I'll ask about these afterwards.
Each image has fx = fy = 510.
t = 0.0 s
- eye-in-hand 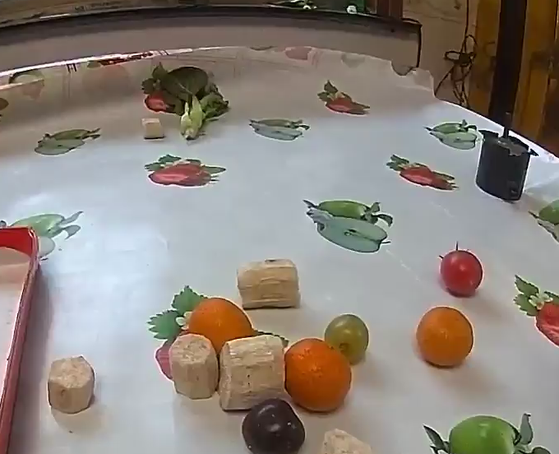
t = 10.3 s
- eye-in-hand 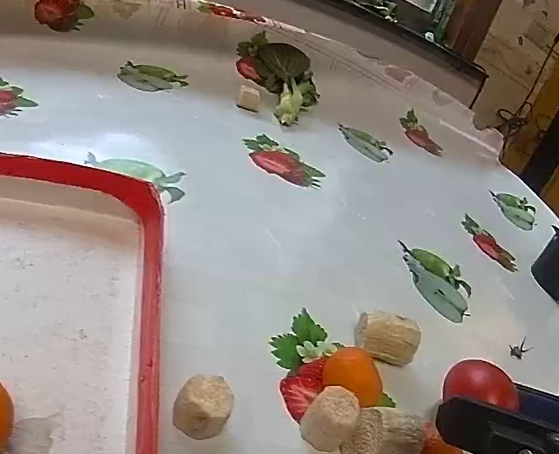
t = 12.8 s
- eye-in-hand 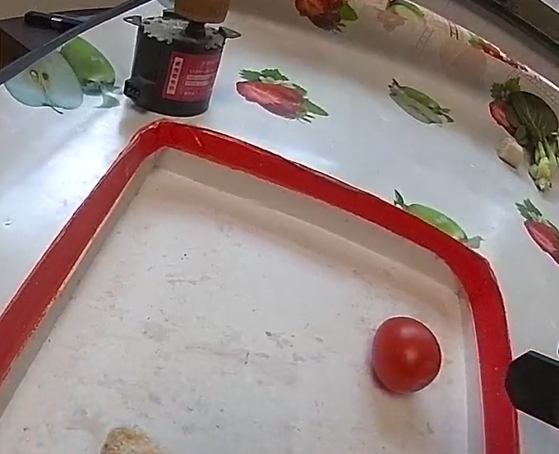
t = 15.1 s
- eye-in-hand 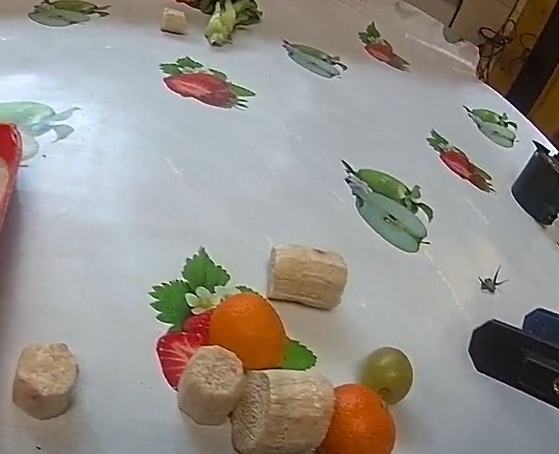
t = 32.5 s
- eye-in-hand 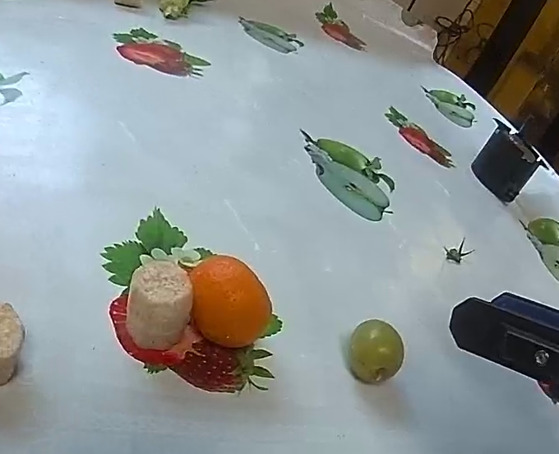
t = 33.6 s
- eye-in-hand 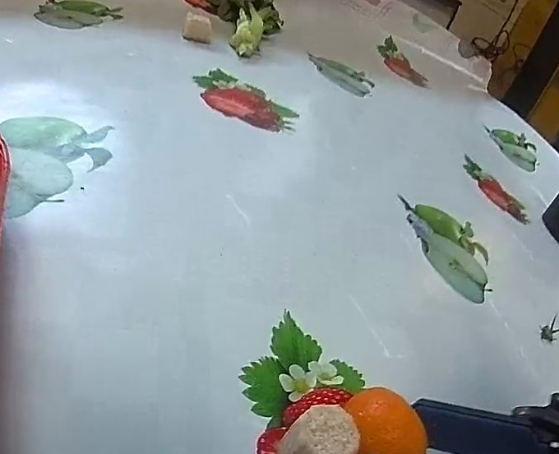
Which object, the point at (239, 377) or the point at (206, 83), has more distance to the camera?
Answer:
the point at (206, 83)
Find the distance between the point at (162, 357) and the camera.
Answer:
174 millimetres
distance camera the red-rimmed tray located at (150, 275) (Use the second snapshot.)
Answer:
251 millimetres
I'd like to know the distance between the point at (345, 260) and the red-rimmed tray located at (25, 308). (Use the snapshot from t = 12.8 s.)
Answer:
169 millimetres
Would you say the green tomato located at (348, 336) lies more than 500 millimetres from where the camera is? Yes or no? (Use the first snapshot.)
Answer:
no
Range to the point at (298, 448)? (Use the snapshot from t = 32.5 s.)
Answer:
178 millimetres
